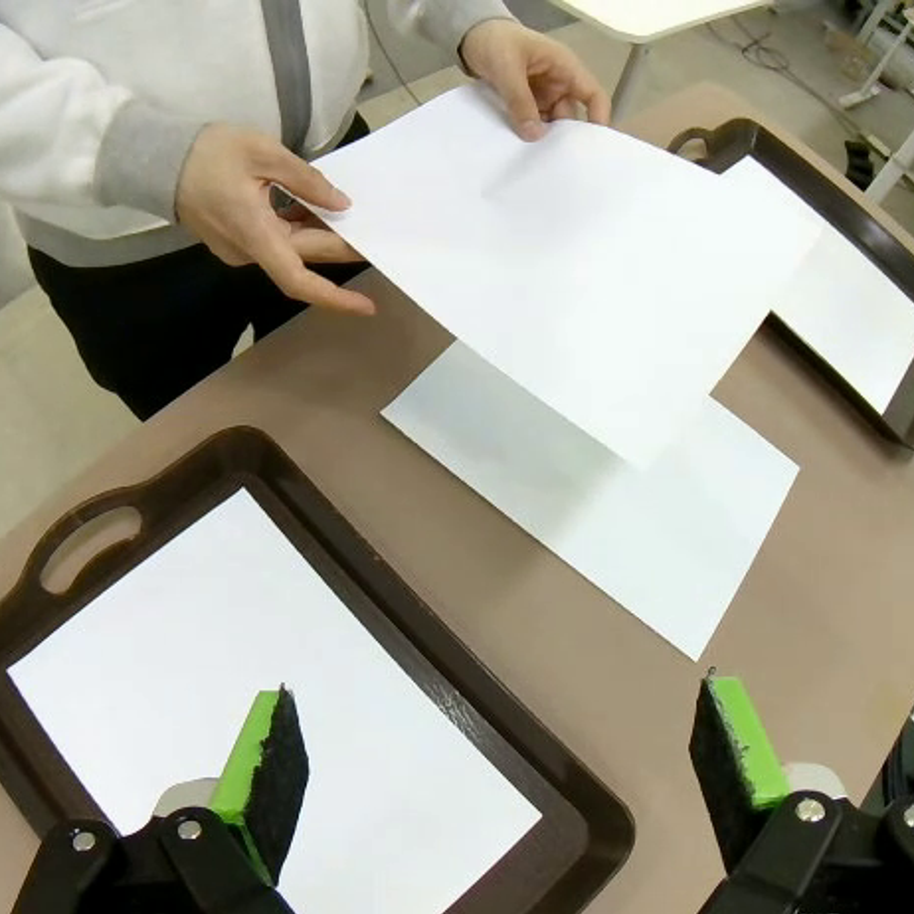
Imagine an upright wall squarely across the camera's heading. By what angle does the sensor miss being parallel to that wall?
Around 62°
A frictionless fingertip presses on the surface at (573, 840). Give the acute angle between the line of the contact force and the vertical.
Around 2°
